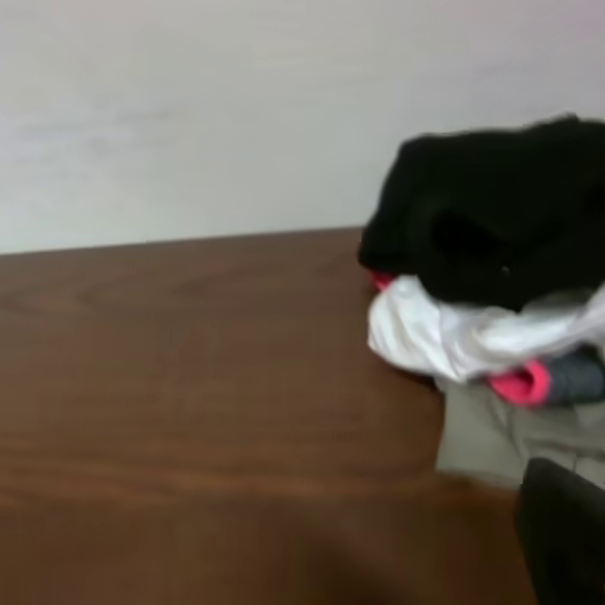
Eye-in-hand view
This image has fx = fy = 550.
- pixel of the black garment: (558, 192)
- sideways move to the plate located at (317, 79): not in the image
